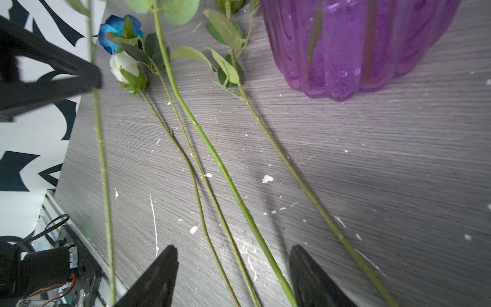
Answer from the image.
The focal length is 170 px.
> Sweeping the blue rose @ column 113, row 26 farther from the vase @ column 343, row 45: fingers go on which side of the blue rose @ column 113, row 26, left or right, in the camera view?
right
> If the arm swaps the places of the vase @ column 343, row 45 and the blue rose @ column 113, row 26, which way does the vase @ column 343, row 45 travel in the image, left or right?
left
